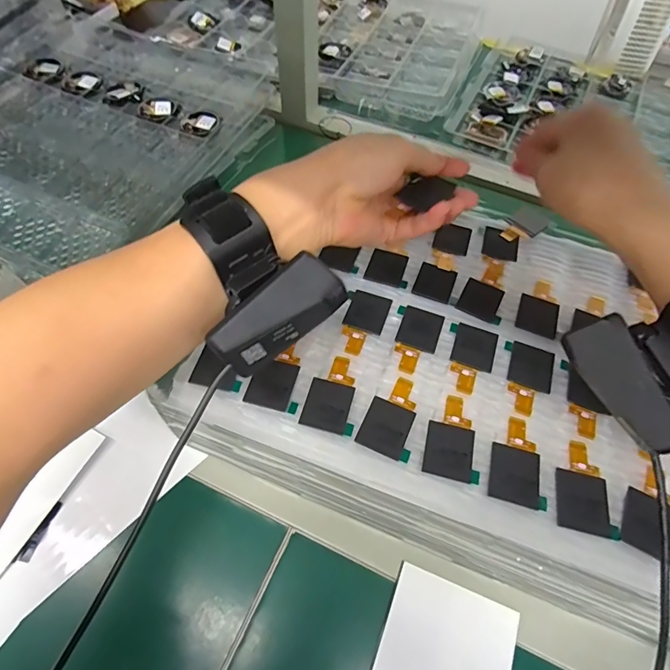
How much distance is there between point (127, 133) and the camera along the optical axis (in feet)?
1.664

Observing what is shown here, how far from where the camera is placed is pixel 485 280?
0.328 m

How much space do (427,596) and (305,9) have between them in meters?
0.574

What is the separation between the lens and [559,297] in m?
0.324

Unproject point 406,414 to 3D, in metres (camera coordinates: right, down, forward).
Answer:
(0.044, 0.048, 0.266)

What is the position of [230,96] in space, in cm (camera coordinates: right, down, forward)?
(-13.4, -30.7, 56.2)

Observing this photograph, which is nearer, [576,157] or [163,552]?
[576,157]

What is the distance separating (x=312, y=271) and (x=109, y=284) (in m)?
0.095

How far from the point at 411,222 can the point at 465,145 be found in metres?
0.338

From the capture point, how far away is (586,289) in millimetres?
332

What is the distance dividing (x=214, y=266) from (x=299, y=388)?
0.097 m

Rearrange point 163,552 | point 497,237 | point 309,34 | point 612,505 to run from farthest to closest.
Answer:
1. point 309,34
2. point 163,552
3. point 497,237
4. point 612,505

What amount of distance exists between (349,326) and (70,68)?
54.4 centimetres

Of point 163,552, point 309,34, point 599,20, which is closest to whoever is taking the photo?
point 163,552

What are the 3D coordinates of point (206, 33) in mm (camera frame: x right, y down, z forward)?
(-184, -433, 627)

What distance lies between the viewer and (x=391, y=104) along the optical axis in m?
0.580

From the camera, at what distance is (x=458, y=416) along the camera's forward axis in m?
0.268

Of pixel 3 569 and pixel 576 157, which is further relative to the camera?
pixel 3 569

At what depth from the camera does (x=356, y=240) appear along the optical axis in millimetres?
275

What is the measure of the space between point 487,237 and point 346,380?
0.176 m

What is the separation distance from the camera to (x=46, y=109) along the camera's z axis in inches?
20.66

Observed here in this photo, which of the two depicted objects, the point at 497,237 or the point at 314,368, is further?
the point at 497,237

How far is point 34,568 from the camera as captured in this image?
309 millimetres
